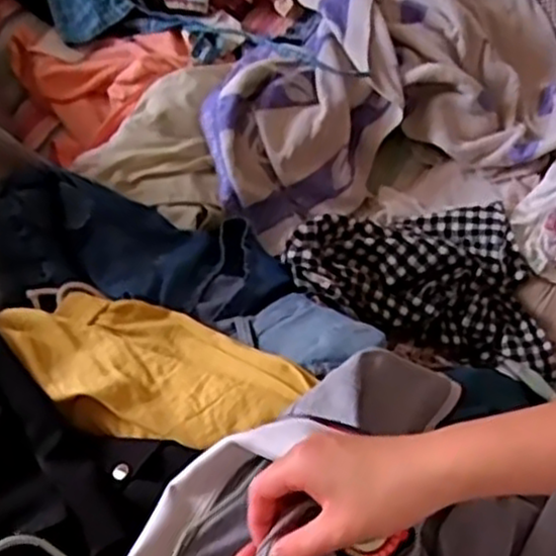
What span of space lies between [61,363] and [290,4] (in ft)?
2.268

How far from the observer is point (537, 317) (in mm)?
851

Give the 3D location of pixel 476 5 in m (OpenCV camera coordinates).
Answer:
(0.271, -0.368, 1.014)

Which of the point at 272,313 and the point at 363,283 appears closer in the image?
the point at 272,313

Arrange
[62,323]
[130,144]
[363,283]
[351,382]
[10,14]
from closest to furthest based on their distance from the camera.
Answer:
[351,382] < [62,323] < [363,283] < [130,144] < [10,14]

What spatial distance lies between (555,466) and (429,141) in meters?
0.665

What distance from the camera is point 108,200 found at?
805 millimetres

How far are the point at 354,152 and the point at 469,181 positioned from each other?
164 millimetres

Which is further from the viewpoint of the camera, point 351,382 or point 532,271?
point 532,271

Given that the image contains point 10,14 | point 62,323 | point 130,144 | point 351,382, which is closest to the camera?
point 351,382

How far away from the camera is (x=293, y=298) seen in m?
0.715

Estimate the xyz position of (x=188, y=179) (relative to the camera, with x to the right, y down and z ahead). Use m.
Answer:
(-0.102, -0.113, 0.891)

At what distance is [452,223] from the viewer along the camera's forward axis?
909 millimetres

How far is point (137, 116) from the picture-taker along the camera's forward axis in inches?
36.06

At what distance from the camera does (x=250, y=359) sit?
0.648m

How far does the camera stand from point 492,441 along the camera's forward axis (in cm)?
38.7

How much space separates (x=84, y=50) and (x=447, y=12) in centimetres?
50.4

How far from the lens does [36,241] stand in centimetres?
75.0

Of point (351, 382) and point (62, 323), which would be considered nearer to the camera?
point (351, 382)

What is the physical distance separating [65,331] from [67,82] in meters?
0.489

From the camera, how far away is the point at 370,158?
95.5 cm

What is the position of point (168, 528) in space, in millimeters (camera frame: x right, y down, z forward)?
(-76, 176, 522)

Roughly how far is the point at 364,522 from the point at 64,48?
0.900 metres
